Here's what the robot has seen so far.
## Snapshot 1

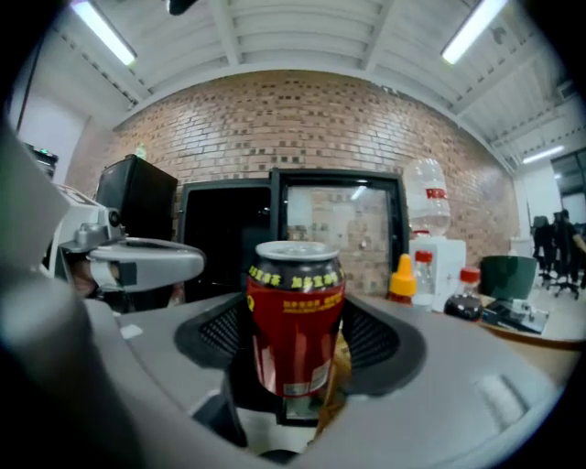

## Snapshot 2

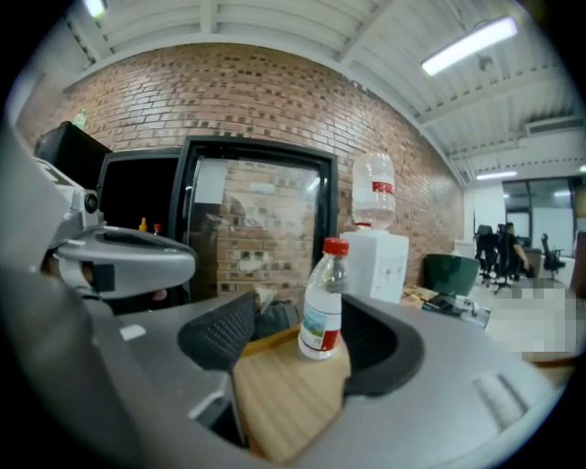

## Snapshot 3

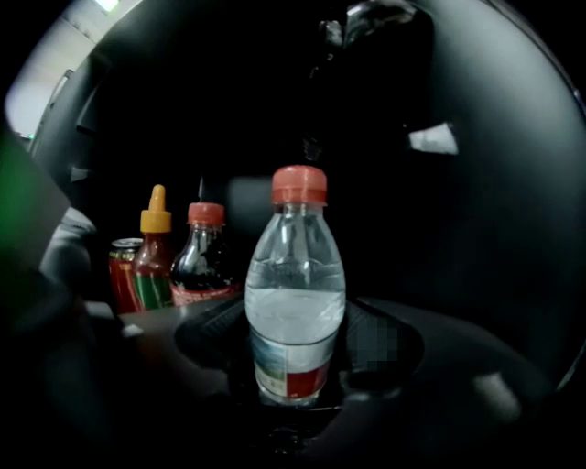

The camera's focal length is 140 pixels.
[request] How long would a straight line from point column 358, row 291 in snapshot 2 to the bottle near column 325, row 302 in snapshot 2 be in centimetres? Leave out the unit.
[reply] 57.9
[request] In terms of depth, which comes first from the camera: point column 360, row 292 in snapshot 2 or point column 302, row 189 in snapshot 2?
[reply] point column 302, row 189 in snapshot 2
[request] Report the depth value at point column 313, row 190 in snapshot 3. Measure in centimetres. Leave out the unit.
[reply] 7.5
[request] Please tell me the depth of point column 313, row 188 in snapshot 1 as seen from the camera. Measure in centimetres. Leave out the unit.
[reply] 37.6
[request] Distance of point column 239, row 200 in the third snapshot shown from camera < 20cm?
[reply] No.
